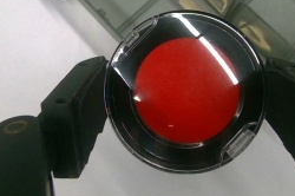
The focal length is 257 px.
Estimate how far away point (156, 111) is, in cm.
9.1
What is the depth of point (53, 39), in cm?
18.7
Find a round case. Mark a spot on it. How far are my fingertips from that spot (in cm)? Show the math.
Where the fingertips would meet: at (184, 83), depth: about 11.2 cm
Round case: at (186, 87), depth: about 9.0 cm
Ahead = object depth - fingertip depth = 9.0 - 11.2 = -2.2 cm
Right of the fingertips: about -0.1 cm
Down from the fingertips: about 0.0 cm
Distance = sqrt(ahead^2 + right^2 + down^2) = sqrt((-2.2)^2 + (-0.1)^2 + 0.0^2) = 2.2 cm
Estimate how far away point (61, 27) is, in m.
0.19
